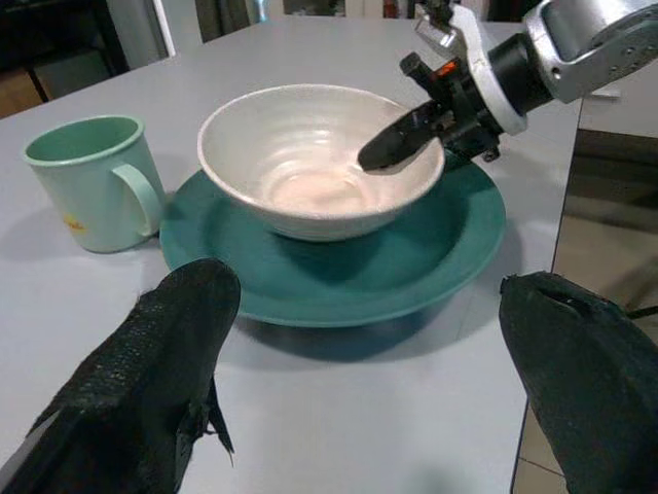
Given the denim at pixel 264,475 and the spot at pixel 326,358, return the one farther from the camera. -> Not in the image
The spot at pixel 552,281 and the spot at pixel 481,56: distance in millimetres? -> 205
Say how far the bowl at pixel 309,155 is from the spot at pixel 92,225. (Unit: millimetres) -> 161
Locate the plate and estimate the distance from the camera (millimetres). -> 432,257, 265 millimeters
